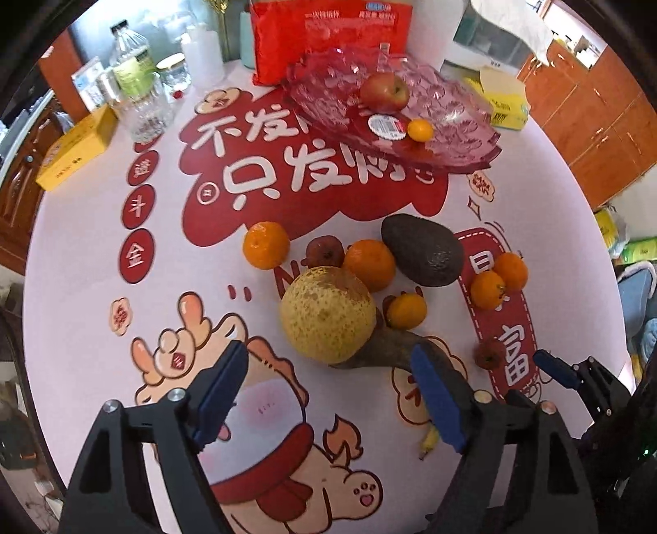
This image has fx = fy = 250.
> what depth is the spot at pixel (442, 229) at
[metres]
approx. 0.198 m
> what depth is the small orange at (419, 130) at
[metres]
approx. 0.264 m
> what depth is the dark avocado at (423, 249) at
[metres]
approx. 0.192 m
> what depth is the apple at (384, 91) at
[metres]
approx. 0.251 m
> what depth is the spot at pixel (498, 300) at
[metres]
approx. 0.204 m
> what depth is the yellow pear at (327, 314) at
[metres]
approx. 0.149 m
